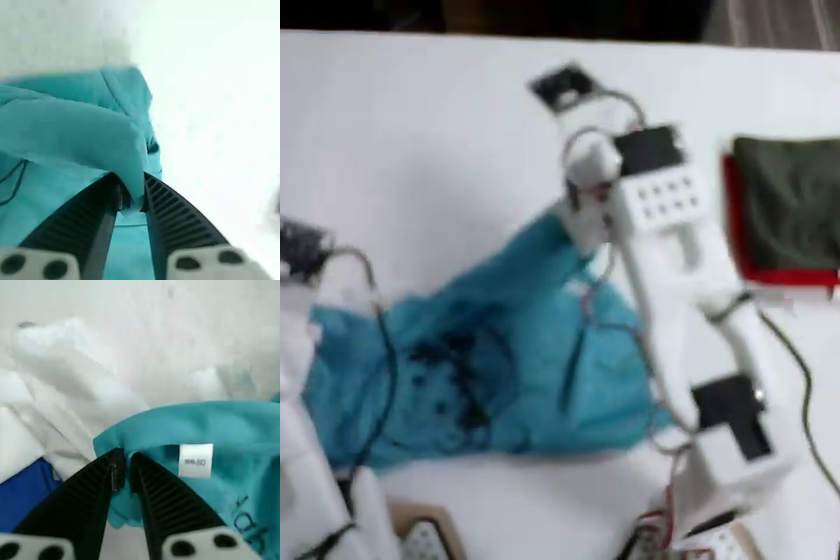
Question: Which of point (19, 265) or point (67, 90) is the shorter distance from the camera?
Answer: Point (19, 265)

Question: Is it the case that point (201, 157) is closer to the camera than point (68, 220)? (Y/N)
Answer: N

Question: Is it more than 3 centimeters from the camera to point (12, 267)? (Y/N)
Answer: Y

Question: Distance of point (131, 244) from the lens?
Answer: About 23.6 centimeters

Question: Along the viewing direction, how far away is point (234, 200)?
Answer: About 23.7 centimeters

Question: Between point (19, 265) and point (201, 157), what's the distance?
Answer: About 17.8 centimeters

